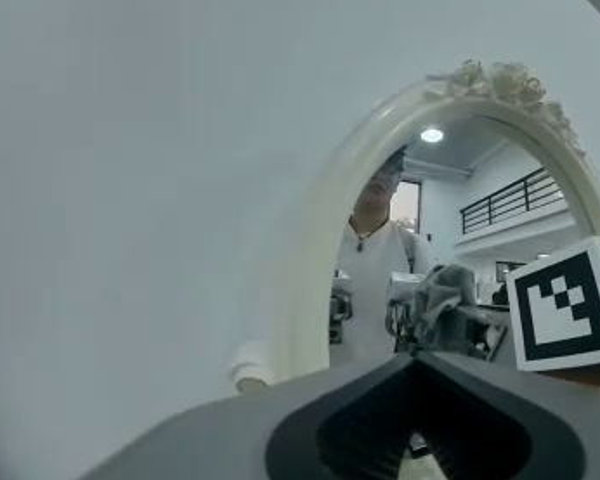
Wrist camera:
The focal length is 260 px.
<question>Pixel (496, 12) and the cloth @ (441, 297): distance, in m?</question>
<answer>0.578 m</answer>
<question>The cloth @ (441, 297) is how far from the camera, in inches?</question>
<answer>9.2 in</answer>
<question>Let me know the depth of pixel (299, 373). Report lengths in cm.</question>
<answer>23.2 cm</answer>
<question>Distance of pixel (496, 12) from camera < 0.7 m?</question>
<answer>yes</answer>
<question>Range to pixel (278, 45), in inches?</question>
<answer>11.6 in</answer>
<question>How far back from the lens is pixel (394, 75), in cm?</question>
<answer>27.7 cm</answer>
